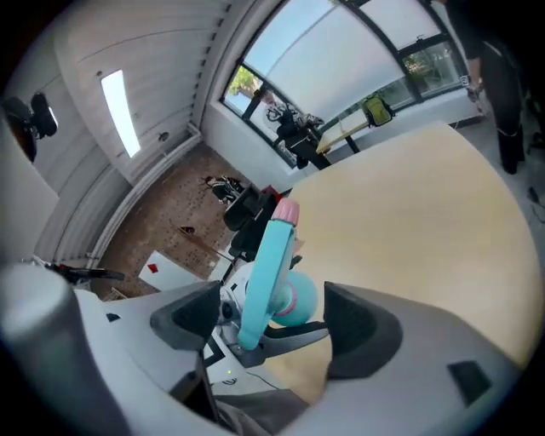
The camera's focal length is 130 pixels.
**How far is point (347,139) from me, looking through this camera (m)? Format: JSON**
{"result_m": 1.21}

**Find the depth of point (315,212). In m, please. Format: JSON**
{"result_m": 0.60}

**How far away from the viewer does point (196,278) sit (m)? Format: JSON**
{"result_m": 1.93}

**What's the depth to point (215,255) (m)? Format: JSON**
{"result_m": 2.73}

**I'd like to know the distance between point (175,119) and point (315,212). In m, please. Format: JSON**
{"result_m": 3.08}

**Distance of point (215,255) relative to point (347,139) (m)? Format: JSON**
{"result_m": 3.14}

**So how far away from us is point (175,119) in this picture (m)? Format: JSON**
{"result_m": 1.76}

